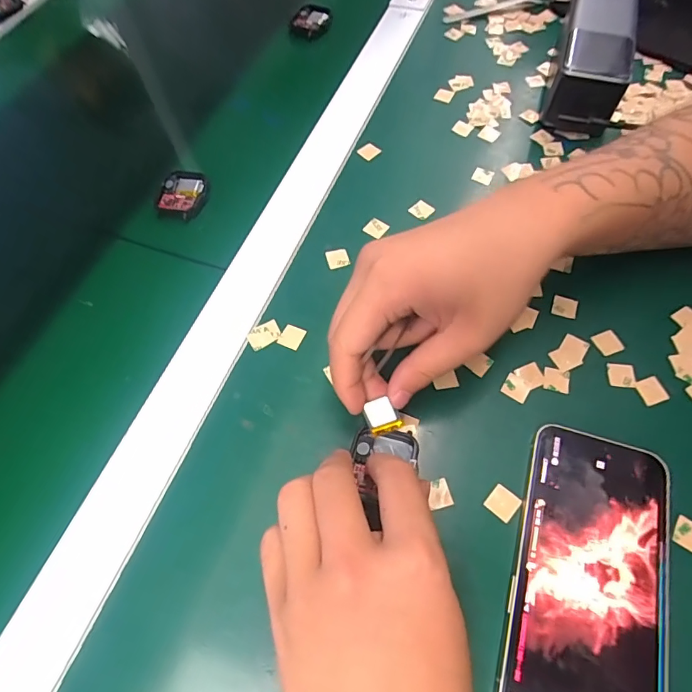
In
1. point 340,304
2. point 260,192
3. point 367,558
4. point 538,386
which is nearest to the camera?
point 367,558

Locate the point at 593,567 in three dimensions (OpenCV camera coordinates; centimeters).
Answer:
(12.5, 11.1, 22.4)

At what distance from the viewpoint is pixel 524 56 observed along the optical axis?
433mm

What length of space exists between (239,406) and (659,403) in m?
0.26

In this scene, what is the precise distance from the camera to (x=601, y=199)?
22.8 cm

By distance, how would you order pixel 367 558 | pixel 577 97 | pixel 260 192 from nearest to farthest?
pixel 367 558 → pixel 577 97 → pixel 260 192

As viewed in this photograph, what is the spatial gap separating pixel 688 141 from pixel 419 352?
0.19 meters

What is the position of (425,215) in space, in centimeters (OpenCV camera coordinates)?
(6.1, -10.0, 34.1)

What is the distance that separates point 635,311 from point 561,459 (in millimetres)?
126

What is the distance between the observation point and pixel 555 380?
0.913ft

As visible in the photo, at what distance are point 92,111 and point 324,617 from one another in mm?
1348

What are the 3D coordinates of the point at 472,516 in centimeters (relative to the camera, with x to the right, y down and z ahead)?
(7.0, 9.4, 24.5)

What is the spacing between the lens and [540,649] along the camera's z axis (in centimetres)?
20.9

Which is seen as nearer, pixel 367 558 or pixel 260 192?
pixel 367 558

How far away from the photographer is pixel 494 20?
460 millimetres

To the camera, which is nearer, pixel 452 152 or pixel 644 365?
pixel 644 365

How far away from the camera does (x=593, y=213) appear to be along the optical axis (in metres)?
0.23

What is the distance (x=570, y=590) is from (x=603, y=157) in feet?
0.75

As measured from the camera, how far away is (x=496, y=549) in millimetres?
237

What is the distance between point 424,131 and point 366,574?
0.36 metres

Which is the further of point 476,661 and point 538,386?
point 538,386

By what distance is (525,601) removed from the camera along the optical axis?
0.717 feet

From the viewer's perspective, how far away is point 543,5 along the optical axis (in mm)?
473
